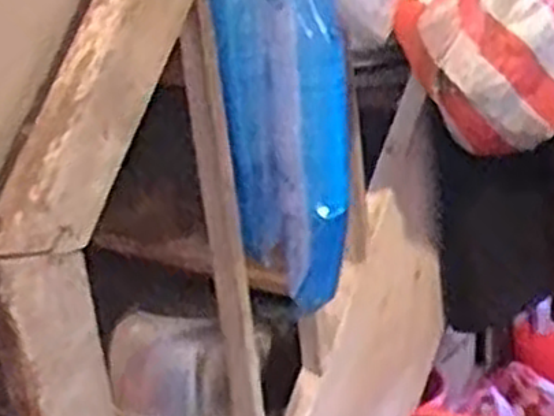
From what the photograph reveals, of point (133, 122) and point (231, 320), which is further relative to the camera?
point (231, 320)

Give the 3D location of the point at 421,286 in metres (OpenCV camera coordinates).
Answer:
(0.206, 0.111, 1.388)

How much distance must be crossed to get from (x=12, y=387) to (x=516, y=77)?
0.70 meters

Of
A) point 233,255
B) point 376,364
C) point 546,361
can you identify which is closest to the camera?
point 233,255

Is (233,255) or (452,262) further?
(452,262)

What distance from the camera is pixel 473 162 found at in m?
1.34

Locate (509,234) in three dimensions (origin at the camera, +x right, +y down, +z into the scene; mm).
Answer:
(330, 38, 1380)

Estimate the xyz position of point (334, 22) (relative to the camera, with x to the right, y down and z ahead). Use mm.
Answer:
(60, -191, 1004)

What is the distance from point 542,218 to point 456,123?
236mm

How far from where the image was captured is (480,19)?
1137 mm

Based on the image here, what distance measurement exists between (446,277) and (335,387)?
10.59 inches

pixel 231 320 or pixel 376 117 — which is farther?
pixel 376 117

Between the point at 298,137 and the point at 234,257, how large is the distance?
7.64 inches

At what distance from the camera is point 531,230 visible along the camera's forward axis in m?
1.37

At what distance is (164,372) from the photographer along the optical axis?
4.464 feet

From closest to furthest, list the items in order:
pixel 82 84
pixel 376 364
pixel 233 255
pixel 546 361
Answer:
pixel 82 84 < pixel 233 255 < pixel 376 364 < pixel 546 361

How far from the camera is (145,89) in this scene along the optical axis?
0.98m

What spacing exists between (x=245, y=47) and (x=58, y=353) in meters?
0.36

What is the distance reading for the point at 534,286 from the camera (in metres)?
1.41

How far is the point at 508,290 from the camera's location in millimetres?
1410

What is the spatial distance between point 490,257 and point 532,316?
21.91 inches

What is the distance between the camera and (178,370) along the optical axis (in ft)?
4.42

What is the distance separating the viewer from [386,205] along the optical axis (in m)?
1.31
